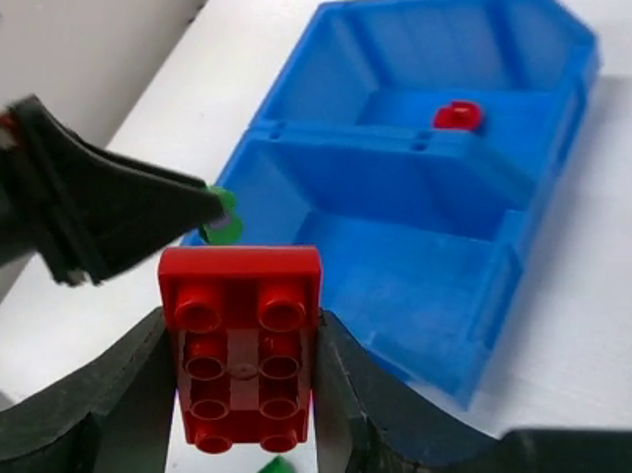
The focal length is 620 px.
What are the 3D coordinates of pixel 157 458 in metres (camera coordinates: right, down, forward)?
(-0.031, 0.043, 0.117)

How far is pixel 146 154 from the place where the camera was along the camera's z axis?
0.800 metres

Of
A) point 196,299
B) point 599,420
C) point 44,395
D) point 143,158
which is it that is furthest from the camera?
point 143,158

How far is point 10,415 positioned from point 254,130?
467 millimetres

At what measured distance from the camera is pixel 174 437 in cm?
53.7

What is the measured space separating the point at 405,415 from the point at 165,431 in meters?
0.061

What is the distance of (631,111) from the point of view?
503 mm

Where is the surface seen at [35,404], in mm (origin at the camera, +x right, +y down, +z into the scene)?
(-40, 24, 85)

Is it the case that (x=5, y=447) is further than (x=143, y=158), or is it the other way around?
(x=143, y=158)

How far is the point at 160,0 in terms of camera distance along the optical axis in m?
0.948

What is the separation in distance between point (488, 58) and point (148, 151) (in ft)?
1.491

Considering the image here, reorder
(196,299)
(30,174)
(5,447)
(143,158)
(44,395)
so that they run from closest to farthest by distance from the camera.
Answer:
(5,447) < (44,395) < (196,299) < (30,174) < (143,158)

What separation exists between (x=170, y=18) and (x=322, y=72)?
1.602 feet

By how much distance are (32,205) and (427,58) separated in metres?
0.398

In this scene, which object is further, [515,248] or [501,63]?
[501,63]

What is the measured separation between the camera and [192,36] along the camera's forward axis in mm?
905

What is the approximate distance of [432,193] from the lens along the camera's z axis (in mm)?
472

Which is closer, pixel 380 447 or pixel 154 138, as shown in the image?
pixel 380 447

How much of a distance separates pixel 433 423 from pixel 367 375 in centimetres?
2.1

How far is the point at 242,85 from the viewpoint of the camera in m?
0.777

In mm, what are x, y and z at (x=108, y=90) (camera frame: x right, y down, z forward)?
(-312, -221, 905)

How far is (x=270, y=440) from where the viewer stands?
14.9 cm

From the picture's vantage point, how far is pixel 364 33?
58.3 cm
